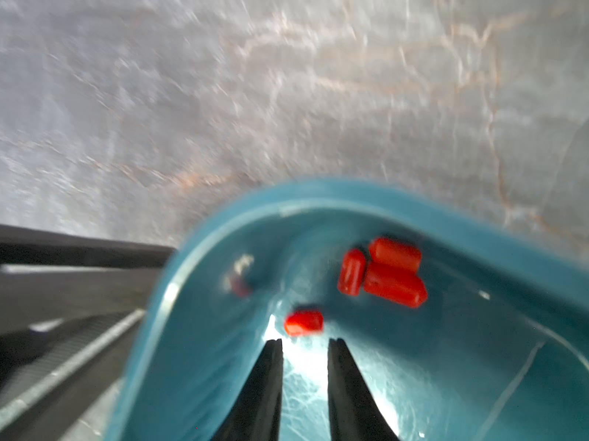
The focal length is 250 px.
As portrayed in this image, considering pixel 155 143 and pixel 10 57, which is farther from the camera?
pixel 10 57

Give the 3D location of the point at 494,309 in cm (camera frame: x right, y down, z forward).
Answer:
(7.8, 3.2, 9.5)

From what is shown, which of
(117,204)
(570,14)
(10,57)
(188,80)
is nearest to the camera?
(570,14)

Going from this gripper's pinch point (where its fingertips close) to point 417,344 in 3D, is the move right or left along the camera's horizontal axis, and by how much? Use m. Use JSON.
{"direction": "right", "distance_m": 0.048}

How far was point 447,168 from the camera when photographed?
0.102m

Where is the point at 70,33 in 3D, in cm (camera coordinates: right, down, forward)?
(-14.8, -11.6, 16.6)

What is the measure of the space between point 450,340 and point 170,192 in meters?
0.156

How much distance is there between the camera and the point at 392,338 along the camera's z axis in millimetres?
106

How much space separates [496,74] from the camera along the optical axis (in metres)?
0.095

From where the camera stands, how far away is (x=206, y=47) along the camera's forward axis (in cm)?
13.5

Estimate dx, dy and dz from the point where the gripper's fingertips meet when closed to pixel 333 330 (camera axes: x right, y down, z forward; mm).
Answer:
(15, -2, 18)

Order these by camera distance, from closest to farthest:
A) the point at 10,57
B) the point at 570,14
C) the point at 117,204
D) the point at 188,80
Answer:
the point at 570,14 → the point at 188,80 → the point at 117,204 → the point at 10,57

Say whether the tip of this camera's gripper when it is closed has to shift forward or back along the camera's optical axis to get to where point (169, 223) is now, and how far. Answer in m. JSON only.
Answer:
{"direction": "forward", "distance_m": 0.052}

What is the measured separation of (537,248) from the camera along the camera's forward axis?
94 millimetres

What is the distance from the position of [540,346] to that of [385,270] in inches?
2.41

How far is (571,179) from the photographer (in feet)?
0.293

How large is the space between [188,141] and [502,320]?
16.7cm

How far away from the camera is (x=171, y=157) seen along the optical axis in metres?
0.145

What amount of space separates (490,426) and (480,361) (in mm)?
26

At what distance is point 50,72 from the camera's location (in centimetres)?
17.4

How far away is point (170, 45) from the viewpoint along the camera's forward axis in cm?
14.2

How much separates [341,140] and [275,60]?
0.051 metres

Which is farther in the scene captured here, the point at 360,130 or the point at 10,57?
the point at 10,57

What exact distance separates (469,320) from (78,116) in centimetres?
24.6

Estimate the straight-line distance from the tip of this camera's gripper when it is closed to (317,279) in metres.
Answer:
0.030

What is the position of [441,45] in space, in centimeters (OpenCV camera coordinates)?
(6.1, -6.8, 10.0)

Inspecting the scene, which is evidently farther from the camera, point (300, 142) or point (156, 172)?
point (156, 172)
